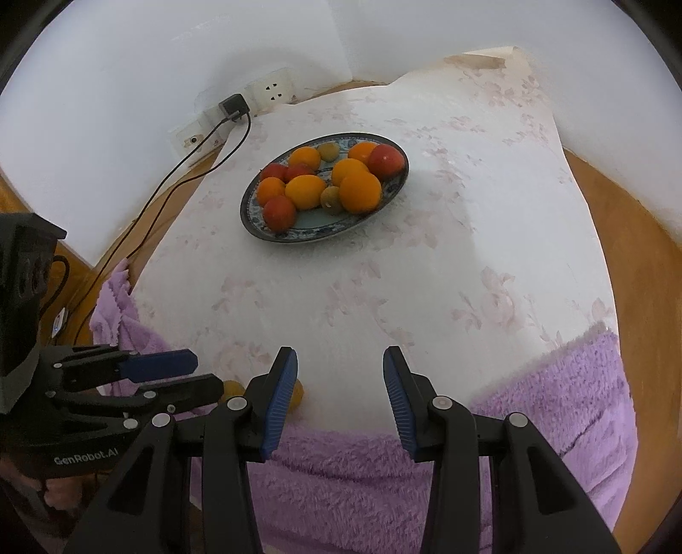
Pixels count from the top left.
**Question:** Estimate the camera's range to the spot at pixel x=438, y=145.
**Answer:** It's 25.8 centimeters away.

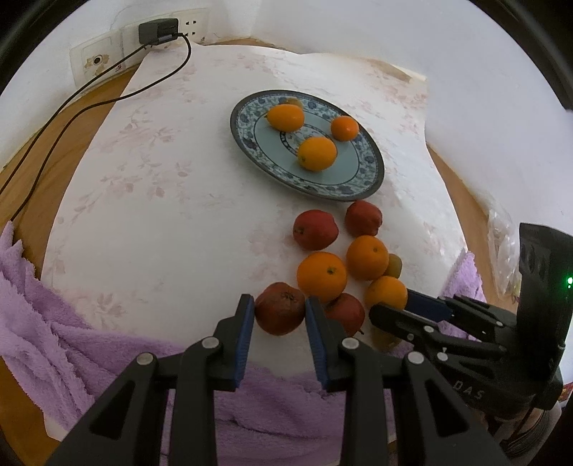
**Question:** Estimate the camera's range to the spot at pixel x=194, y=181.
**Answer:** It's 17.0 centimeters away.

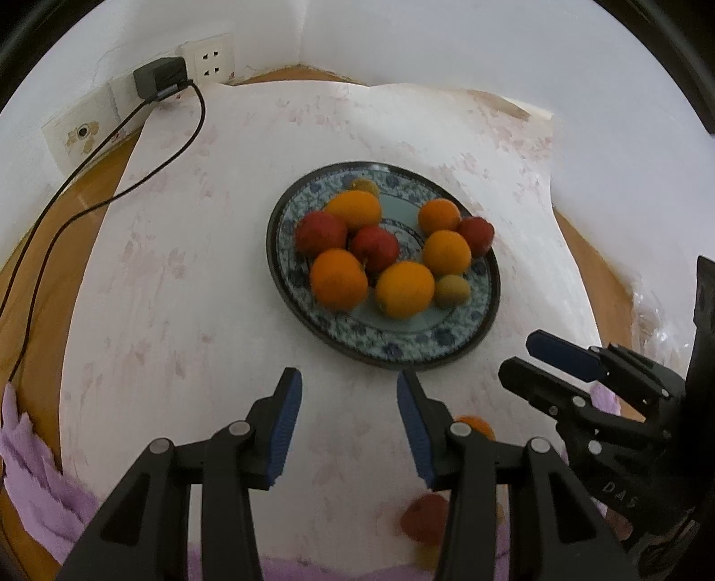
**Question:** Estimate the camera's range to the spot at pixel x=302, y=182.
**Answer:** It's 19.6 centimeters away.

